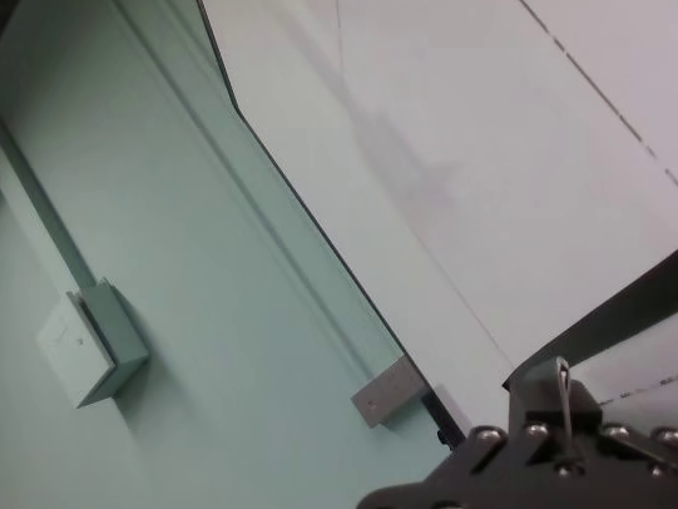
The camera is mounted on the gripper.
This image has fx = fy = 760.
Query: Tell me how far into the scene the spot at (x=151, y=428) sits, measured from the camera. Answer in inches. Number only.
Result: 83.1
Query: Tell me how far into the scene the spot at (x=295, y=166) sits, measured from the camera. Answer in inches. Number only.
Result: 31.0
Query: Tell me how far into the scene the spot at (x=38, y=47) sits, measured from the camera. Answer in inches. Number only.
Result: 85.8
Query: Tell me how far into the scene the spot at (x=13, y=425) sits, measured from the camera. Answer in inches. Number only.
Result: 99.1
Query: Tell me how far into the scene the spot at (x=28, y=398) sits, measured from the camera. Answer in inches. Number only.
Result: 96.5
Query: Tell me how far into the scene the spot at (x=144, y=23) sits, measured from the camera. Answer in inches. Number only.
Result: 75.8
